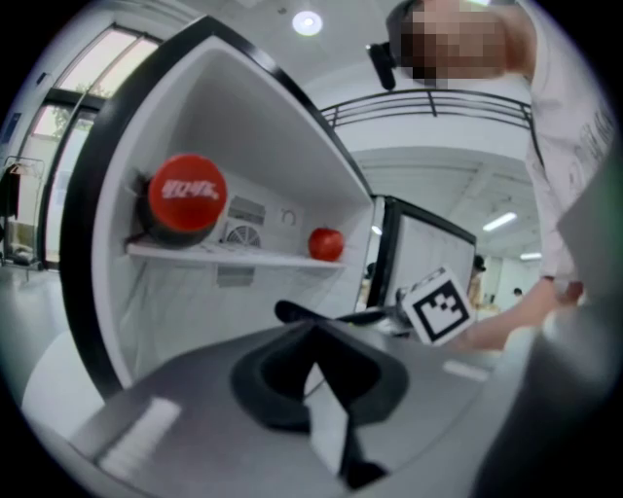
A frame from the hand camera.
1. I'm wondering how far the spot at pixel (x=418, y=165) is from the spot at pixel (x=212, y=276). I need it in inches.
107.1 inches
2. I'd like the distance from the camera to the spot at pixel (x=212, y=276). I need it in inches.
10.3 inches
3. Quick check: how far is the spot at pixel (x=176, y=279) from the spot at pixel (x=321, y=302)? I need it in inches.
12.8 inches
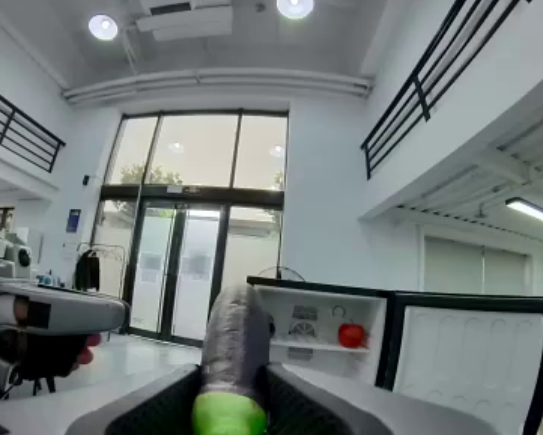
4. I'm wondering how far the spot at pixel (x=42, y=274) is from the spot at pixel (x=390, y=140). I need it in inches.
244.6 inches
5. I'd like the distance from the camera to the spot at pixel (x=157, y=268). I need it in inches.
135.8 inches
6. Quick check: how far is the spot at pixel (x=157, y=268) from the spot at pixel (x=403, y=250)? I need it in inches.
160.0 inches
